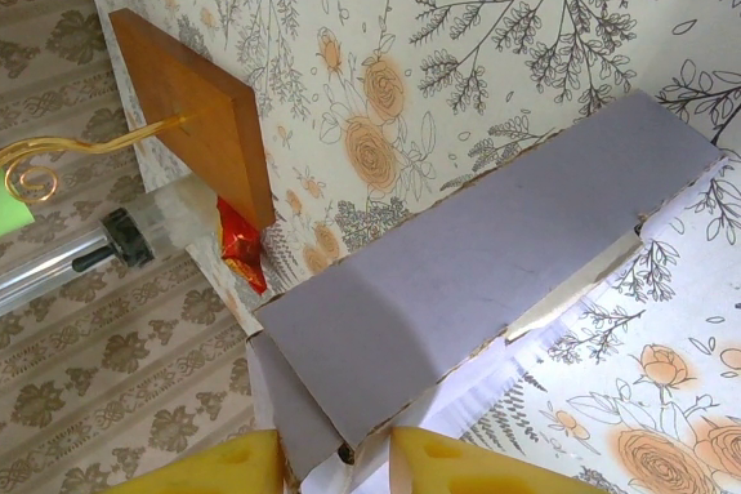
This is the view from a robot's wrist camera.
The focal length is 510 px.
Which side of the image, left or right, is nearer to the red wrapper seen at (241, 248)?
Answer: left
Which half of the frame is the better place to drop a tool that must not touch the part of the wooden board seen at (175, 80), right or left?
Answer: right
